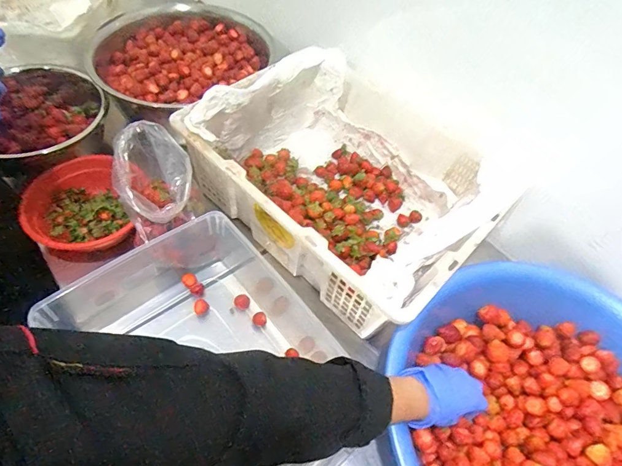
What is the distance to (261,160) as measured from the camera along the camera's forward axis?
779mm

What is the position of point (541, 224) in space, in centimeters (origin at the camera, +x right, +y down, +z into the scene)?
(40.0, -1.4, 72.5)

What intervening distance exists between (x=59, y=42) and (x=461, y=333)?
0.880 metres

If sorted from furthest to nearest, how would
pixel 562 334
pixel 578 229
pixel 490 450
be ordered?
pixel 578 229 → pixel 562 334 → pixel 490 450

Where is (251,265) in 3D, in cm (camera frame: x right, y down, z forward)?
(-10.1, 5.5, 67.3)

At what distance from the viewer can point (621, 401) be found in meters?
0.542

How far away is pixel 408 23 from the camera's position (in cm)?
74.5

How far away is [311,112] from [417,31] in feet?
0.808

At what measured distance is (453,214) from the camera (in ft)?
2.021

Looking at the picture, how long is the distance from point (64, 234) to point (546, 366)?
0.765 meters

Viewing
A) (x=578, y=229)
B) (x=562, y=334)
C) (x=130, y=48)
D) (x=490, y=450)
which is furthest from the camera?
(x=130, y=48)

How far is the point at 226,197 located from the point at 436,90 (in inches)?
16.53

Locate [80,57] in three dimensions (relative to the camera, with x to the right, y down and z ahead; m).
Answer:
(-0.473, -0.359, 0.791)

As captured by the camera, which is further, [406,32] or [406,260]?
[406,32]

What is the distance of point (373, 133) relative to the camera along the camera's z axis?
0.785m

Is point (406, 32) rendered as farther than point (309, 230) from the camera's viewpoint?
Yes

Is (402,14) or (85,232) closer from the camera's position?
(85,232)

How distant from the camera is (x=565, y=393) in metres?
0.557

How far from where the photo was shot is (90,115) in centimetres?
79.4

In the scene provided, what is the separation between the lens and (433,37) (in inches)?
28.86

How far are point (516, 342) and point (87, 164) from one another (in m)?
0.742

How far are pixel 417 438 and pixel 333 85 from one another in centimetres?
63.5

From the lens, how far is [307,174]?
798 mm
